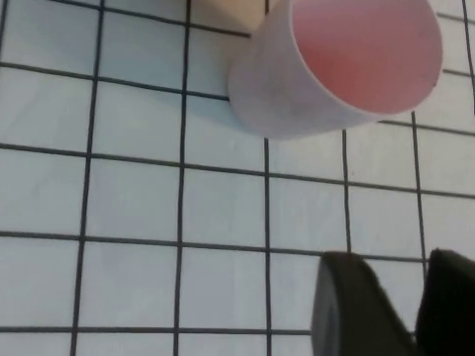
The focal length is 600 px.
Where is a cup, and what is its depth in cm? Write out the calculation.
Pixel: (345, 52)
Edge pixels: (232, 65), (435, 18)
Size in pixels = √((435 - 232)² + (65 - 18)²) = 208 px
Real size ≈ 10.6 cm
Distance from the camera = focal length × real size / size in pixels = 600 × 10.6 / 208 = 30.6 cm
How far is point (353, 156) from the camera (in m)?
0.37
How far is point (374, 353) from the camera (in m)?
0.08
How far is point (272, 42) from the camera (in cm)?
27.4
